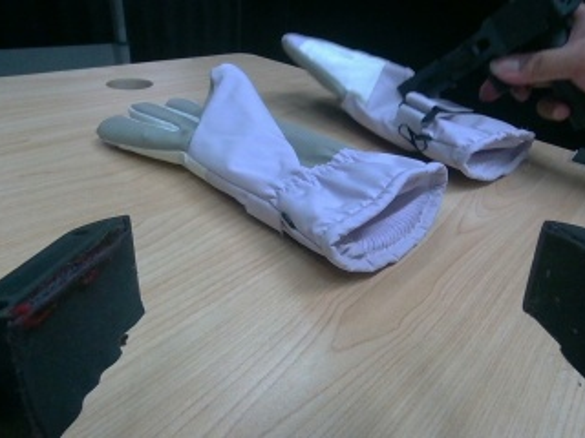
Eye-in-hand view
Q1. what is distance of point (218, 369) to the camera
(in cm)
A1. 14.7

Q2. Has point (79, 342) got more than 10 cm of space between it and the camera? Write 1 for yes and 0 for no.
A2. 0

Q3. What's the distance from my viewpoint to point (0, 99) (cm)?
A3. 36.9

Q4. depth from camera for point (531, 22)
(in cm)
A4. 27.3

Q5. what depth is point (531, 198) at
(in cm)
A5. 29.4

